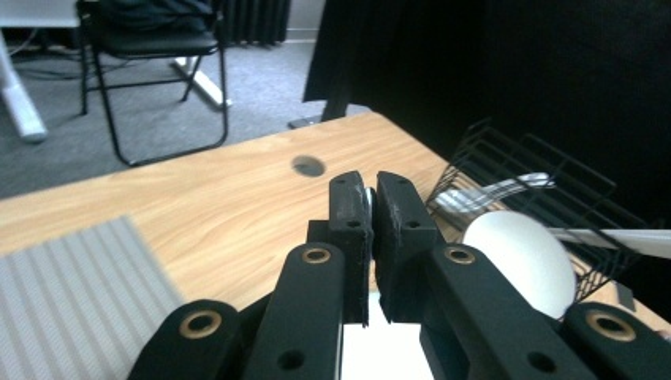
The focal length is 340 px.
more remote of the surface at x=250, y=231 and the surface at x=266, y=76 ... surface at x=266, y=76
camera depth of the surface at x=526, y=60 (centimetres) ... 117.7
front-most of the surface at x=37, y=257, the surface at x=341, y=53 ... surface at x=37, y=257
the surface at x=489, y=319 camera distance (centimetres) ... 5.5
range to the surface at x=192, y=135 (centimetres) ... 147.9
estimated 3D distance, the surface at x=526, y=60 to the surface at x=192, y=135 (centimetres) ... 132.7
